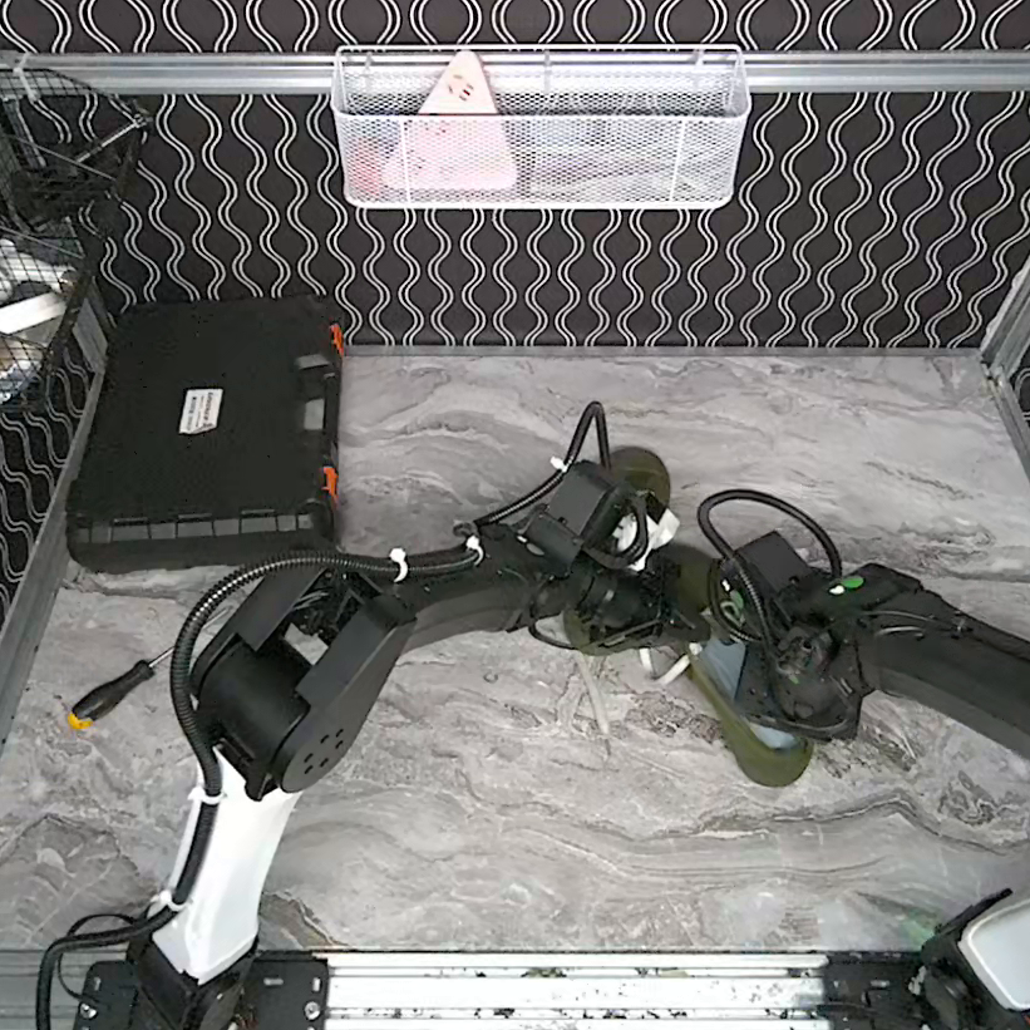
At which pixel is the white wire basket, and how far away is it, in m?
(399, 152), 0.895 m
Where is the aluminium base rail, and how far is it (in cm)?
(749, 1009), 77.1 cm
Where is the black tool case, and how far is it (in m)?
(216, 432), 1.049 m
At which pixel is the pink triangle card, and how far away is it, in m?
(459, 146), 0.884 m
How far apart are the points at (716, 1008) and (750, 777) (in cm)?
19.4
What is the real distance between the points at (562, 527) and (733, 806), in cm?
32.3
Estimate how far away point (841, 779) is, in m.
0.883
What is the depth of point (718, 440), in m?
1.141
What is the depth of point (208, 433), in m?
1.043
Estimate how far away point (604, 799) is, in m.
0.870
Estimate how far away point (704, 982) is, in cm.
78.2
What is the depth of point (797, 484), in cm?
110.0
